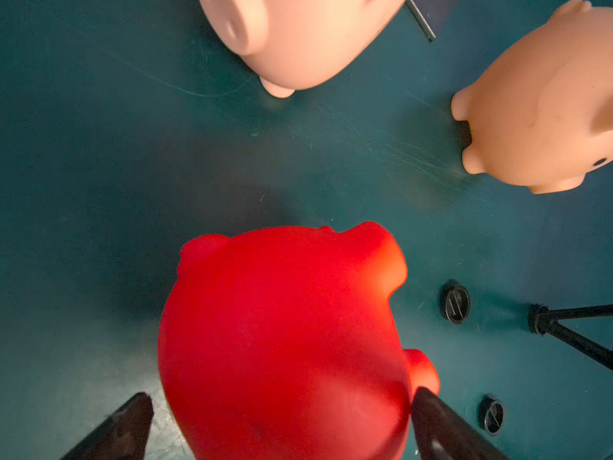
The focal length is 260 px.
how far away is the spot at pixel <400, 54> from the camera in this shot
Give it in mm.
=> 230 mm.
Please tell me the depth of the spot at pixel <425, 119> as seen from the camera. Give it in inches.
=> 9.6 in.
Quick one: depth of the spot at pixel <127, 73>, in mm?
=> 132 mm.
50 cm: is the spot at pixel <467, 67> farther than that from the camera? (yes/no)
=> No.
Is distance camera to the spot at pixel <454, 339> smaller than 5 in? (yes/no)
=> No.
